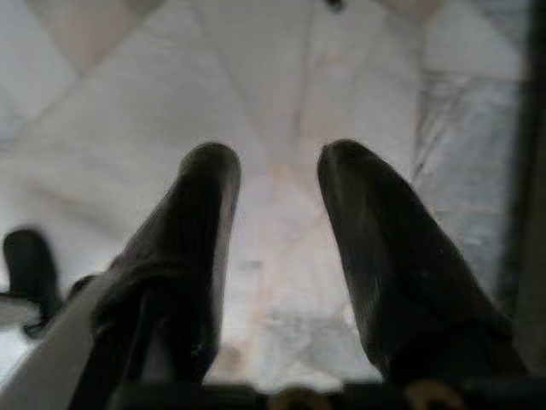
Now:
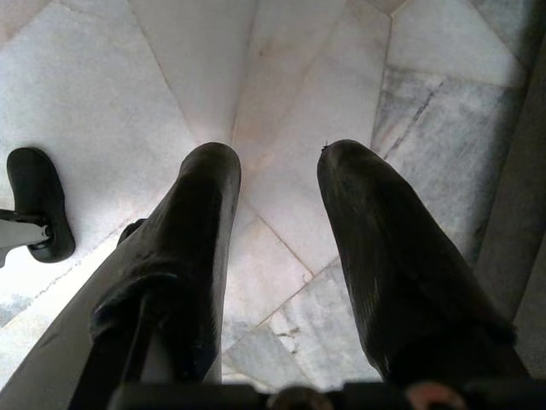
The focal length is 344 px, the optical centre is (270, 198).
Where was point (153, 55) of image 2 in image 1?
[224, 72]
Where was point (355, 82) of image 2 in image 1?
[397, 85]
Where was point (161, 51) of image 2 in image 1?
[231, 68]
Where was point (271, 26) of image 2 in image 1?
[323, 41]
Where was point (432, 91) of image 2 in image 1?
[461, 89]
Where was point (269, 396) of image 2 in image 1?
on the gripper
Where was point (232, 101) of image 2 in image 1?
[295, 107]
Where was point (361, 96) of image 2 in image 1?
[404, 96]
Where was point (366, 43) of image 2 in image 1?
[403, 52]
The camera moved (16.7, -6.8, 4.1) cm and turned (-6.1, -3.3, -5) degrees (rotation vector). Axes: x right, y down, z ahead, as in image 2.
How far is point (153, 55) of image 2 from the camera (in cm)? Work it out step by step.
In image 1: (224, 72)
Lens distortion: small
With the camera's turn undone = (224, 72) rotated by (6.1, 3.3, 5) degrees = (256, 27)
Shift in x = 256 - 153 = 103 px
Pixels from centre = 256 - 270 = -14 px
Depth = (focal length * move right - pixels from centre * move ahead) / shift = (344 * 16.7 - (-14) * 4.1) / 103 = (5744.8 - (-57.4)) / 103 = 5802.2 / 103 = 56.3 cm
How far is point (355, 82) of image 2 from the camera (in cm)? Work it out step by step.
In image 1: (397, 85)
Lens distortion: small
With the camera's turn undone = (397, 85) rotated by (6.1, 3.3, 5) degrees = (438, 53)
Shift in x = 438 - 355 = 83 px
Pixels from centre = 438 - 270 = 168 px
Depth = (focal length * move right - pixels from centre * move ahead) / shift = (344 * 16.7 - 168 * 4.1) / 83 = (5744.8 - 688.8) / 83 = 5056 / 83 = 60.9 cm
